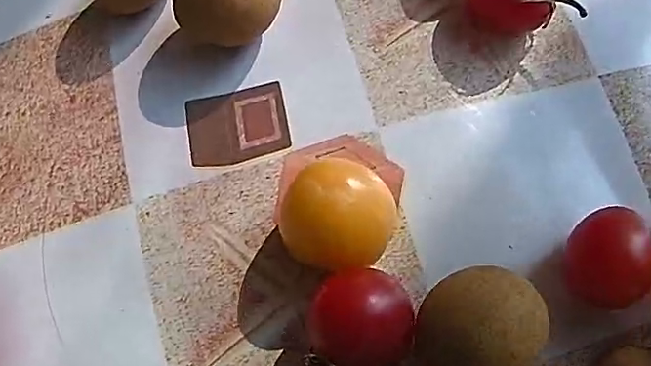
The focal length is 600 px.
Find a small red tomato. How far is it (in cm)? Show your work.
Position in the image: (611, 249)
Opposite edges: (610, 206), (610, 308)
Size in pixels = 308 - 206 = 102 px
Real size: about 2.3 cm
Depth = focal length * real size / size in pixels = 600 * 2.3 / 102 = 13.5 cm
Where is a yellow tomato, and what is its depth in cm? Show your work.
Position in the image: (340, 210)
Opposite edges: (287, 190), (387, 243)
Size in pixels = sqrt((387 - 287)^2 + (243 - 190)^2) = 113 px
Real size: about 2.3 cm
Depth = focal length * real size / size in pixels = 600 * 2.3 / 113 = 12.2 cm
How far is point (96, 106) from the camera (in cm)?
14.3
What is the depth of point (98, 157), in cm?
14.0
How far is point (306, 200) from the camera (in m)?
0.122
